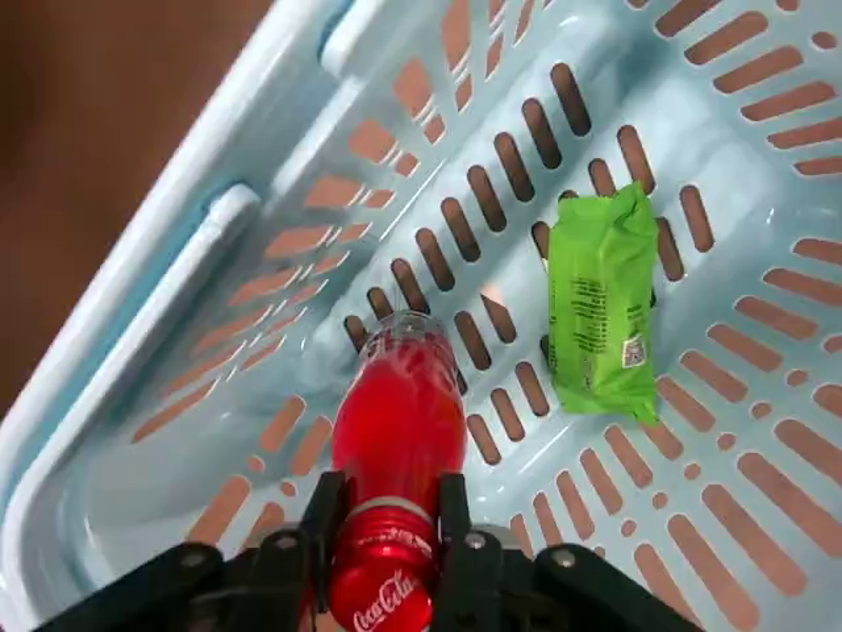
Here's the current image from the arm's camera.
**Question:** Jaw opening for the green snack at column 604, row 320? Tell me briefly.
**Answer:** Around 50 millimeters, I'd say.

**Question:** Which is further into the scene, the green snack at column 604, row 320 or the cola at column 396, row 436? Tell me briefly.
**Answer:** Looks like the green snack.

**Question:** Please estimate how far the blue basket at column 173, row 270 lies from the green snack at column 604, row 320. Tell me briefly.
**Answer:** Straight line: 191 millimeters.

